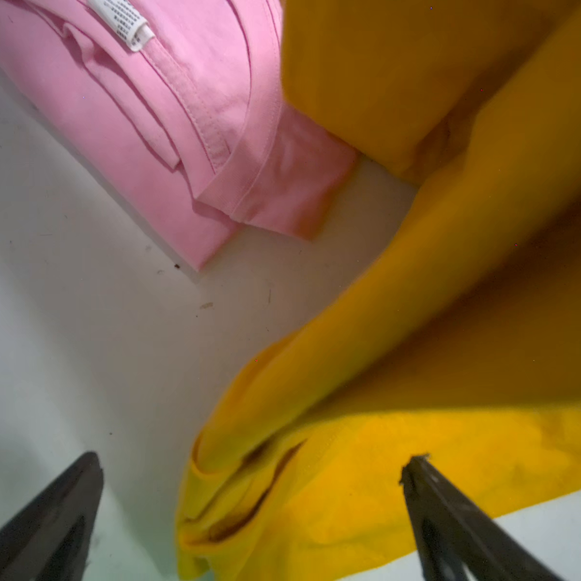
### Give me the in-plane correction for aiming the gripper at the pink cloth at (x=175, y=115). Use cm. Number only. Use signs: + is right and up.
(-4.2, 8.5)

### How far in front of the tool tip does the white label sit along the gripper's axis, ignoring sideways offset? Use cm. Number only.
14.3

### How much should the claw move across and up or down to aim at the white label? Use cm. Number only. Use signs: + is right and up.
(-6.2, 11.9)

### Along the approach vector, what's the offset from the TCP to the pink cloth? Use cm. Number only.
12.6

